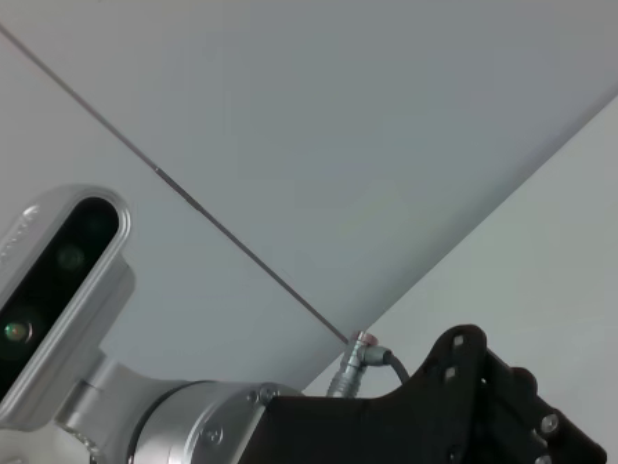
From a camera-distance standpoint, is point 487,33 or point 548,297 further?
point 487,33

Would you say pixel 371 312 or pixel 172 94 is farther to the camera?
pixel 371 312

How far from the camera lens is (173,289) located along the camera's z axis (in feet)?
2.150

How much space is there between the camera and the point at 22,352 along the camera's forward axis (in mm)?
253

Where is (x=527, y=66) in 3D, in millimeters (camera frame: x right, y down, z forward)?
(170, -129, 650)

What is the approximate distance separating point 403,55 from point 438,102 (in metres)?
0.048

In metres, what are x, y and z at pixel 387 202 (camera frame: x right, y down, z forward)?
(0.063, -0.024, 0.667)

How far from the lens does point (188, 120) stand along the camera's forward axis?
60.7cm

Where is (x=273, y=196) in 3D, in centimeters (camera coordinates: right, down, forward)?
(-2.8, -2.7, 64.3)

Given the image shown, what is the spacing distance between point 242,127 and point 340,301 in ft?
0.560

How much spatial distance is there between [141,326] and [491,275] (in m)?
0.273

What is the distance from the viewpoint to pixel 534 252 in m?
0.592

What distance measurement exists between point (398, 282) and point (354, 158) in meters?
0.118

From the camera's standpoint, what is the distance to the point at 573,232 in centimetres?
57.7

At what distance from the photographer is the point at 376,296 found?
69.6 cm

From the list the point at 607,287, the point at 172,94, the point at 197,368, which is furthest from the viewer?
the point at 197,368

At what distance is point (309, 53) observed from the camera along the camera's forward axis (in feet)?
1.995

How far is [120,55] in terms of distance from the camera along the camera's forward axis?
580 mm

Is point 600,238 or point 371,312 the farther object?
point 371,312

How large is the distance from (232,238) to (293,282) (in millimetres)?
64

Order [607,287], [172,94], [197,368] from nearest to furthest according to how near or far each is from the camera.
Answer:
[607,287] → [172,94] → [197,368]

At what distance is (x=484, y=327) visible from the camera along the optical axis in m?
0.571

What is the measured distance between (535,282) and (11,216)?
0.369 meters
